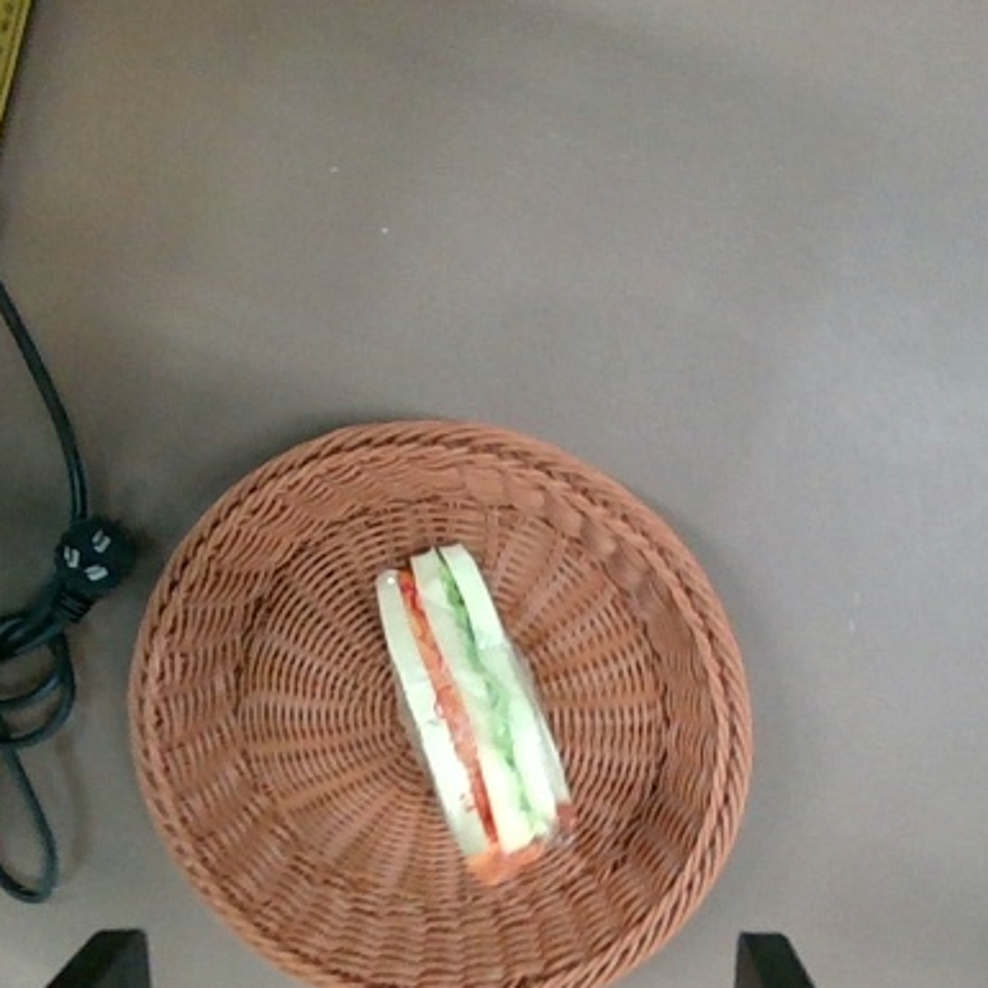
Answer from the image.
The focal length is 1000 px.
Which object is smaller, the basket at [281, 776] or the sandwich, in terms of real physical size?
sandwich
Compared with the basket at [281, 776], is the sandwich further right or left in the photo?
right
